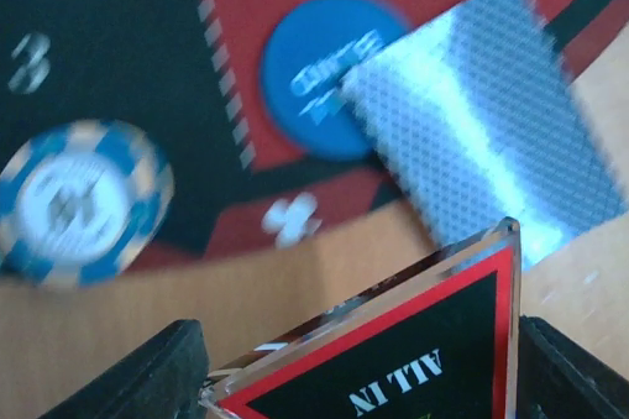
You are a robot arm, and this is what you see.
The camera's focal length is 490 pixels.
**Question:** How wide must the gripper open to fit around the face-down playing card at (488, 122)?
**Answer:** 0.060 m

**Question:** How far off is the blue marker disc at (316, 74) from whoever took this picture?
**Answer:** 0.144 m

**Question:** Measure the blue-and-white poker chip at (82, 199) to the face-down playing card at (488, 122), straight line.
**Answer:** 0.117 m

